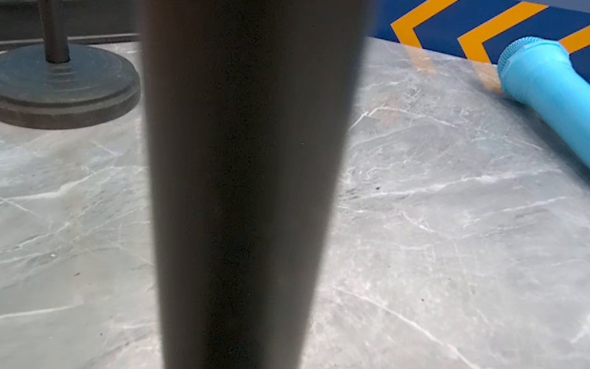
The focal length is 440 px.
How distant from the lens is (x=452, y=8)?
604 mm

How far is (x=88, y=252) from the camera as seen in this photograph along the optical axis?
7.35 inches

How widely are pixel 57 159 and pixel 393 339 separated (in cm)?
20.0

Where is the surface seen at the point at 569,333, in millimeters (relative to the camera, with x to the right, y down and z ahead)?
(115, 61, 208)

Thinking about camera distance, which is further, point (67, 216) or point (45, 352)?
point (67, 216)

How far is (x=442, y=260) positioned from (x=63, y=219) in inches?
7.38

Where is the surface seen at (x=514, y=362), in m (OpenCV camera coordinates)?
(0.085, 0.067, 0.187)

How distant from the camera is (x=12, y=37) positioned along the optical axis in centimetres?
36.2

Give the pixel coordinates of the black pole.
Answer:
(239, 183)

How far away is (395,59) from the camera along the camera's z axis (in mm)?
502

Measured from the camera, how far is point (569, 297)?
0.23 meters

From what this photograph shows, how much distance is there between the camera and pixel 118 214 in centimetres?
21.2

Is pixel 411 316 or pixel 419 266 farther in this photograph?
pixel 419 266

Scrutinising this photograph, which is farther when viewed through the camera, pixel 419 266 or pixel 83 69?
pixel 83 69

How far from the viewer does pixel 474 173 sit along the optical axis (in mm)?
315

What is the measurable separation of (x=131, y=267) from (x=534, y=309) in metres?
0.18

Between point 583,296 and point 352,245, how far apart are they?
0.352ft

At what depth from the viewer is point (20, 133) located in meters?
0.26
